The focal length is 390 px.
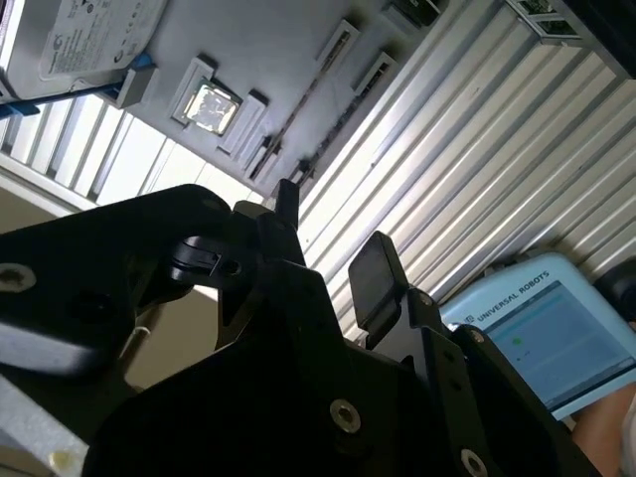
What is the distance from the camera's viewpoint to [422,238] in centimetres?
38.9

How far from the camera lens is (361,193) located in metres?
0.367

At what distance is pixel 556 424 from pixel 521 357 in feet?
1.269

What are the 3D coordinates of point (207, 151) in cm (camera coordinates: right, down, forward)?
(-9.6, -7.5, 34.0)

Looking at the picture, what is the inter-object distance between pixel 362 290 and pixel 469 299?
279mm

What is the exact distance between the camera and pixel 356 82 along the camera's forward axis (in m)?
0.311

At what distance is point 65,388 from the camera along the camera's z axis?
2.39 inches

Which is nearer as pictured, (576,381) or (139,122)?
(139,122)

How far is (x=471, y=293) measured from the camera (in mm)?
384

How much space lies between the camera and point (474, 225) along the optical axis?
0.381 m

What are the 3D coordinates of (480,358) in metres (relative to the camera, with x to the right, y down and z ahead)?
(0.042, 0.031, 0.102)

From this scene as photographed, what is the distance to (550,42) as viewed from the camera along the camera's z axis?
29.3 centimetres

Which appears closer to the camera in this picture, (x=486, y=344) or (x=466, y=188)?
(x=486, y=344)

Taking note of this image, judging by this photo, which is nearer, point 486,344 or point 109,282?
point 109,282

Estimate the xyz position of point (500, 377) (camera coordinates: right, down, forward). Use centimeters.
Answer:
(4.4, 3.4, 9.5)

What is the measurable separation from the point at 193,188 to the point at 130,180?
11.54 inches

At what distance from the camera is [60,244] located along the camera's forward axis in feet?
0.239

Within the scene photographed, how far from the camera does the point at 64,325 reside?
61 mm

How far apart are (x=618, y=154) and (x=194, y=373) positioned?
16.26 inches

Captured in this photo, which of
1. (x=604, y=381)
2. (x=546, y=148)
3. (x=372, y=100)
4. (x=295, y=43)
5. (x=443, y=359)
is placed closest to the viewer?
(x=443, y=359)

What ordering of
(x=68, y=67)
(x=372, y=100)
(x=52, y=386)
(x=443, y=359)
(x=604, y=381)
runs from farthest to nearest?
1. (x=604, y=381)
2. (x=372, y=100)
3. (x=68, y=67)
4. (x=443, y=359)
5. (x=52, y=386)

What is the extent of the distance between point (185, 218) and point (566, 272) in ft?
1.251

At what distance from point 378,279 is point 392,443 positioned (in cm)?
7.2
